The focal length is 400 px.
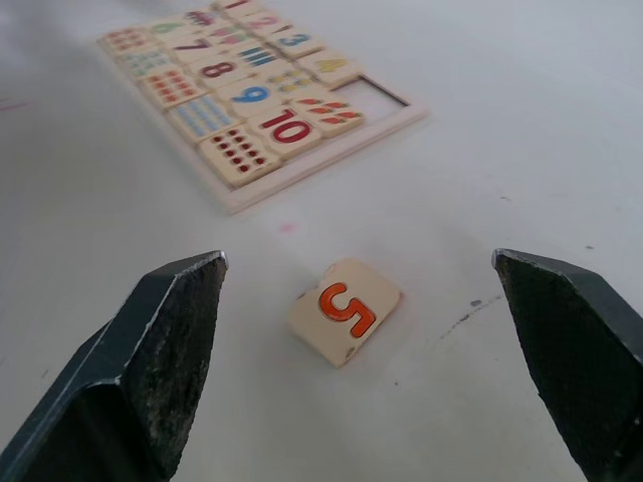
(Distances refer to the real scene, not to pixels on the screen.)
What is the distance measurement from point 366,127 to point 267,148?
0.180 ft

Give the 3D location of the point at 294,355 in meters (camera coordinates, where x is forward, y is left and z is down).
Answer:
(0.130, 0.008, 0.038)

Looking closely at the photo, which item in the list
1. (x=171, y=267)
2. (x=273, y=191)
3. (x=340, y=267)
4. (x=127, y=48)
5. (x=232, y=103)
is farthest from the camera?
(x=127, y=48)

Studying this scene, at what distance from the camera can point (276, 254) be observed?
15.7 centimetres

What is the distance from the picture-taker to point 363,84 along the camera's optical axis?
232mm

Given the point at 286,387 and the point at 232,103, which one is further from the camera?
the point at 232,103

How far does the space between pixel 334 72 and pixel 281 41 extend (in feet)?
0.168

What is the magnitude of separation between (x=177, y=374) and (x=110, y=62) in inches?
9.87

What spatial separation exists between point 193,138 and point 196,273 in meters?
0.134

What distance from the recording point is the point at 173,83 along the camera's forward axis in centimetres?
22.7

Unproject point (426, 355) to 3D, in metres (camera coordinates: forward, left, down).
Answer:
(0.131, -0.036, 0.038)

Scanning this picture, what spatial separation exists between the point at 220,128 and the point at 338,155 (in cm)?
6.2

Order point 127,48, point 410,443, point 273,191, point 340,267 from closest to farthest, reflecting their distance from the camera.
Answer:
point 410,443 < point 340,267 < point 273,191 < point 127,48

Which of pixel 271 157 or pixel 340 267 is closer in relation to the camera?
pixel 340 267

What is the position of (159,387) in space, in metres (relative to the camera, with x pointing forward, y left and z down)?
(0.064, 0.026, 0.024)

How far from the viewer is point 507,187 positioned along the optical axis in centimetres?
17.9

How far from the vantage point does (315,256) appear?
15.6cm

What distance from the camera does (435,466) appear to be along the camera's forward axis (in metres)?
0.109

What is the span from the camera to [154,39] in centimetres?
26.2

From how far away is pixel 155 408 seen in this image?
0.063m

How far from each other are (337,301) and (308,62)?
167 millimetres

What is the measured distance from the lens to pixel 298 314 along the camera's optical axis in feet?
0.457

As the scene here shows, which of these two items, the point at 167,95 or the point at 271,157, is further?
the point at 167,95
